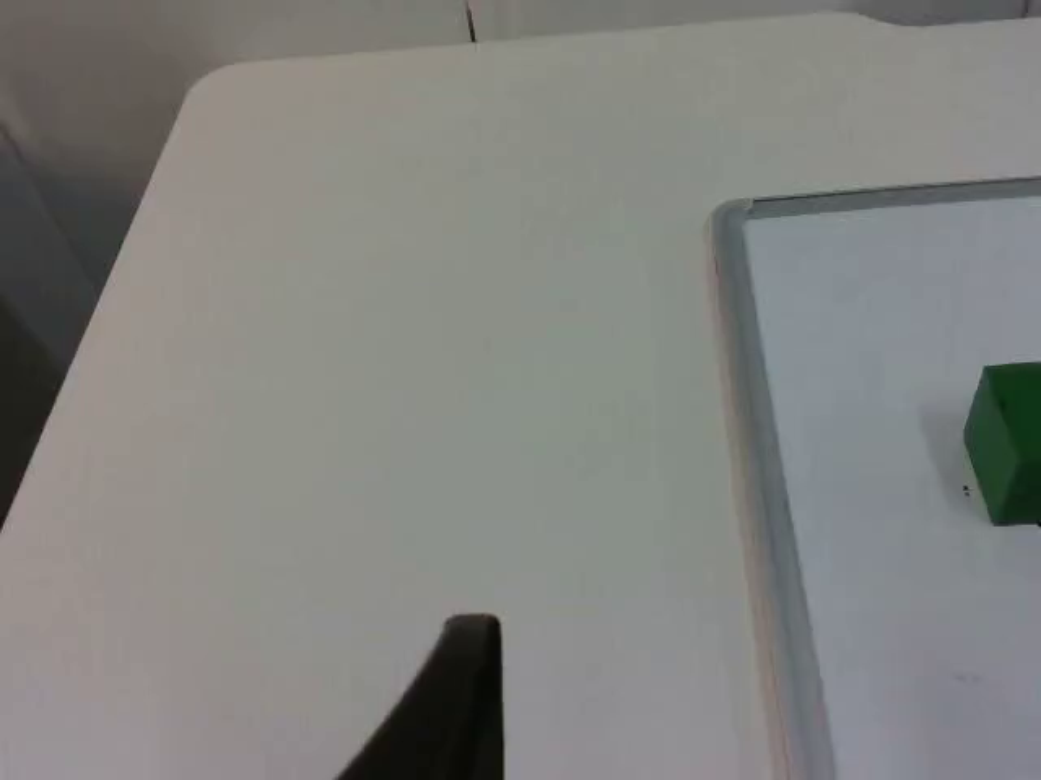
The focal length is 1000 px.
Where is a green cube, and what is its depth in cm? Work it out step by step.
Pixel: (1009, 444)
Edge pixels: (1001, 364), (1001, 525)
Apparent size = 525 − 364 = 161 px
True size ≈ 6.8 cm
Depth = focal length × true size / apparent size = 1000 × 6.8 / 161 = 42.2 cm
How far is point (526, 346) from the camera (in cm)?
54.1
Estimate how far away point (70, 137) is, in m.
0.868
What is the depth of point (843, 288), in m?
0.541
